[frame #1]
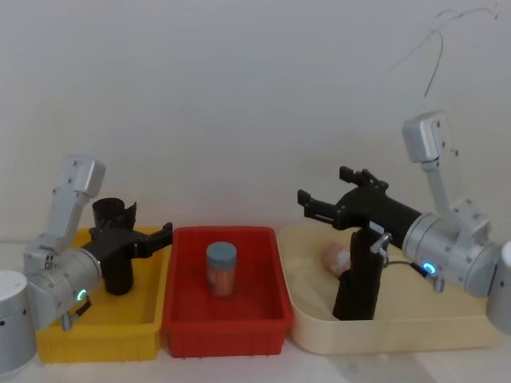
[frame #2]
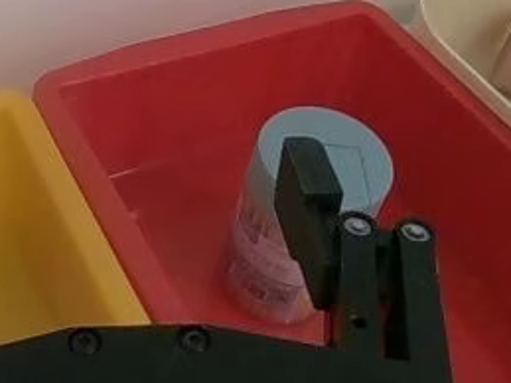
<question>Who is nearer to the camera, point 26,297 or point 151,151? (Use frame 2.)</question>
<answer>Point 26,297.</answer>
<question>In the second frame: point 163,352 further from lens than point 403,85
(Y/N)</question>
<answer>N.</answer>
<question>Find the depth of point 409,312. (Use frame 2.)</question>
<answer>Approximately 0.148 metres.</answer>
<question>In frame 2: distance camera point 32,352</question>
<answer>Approximately 0.122 metres.</answer>
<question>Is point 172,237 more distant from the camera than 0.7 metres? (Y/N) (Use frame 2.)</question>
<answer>N.</answer>
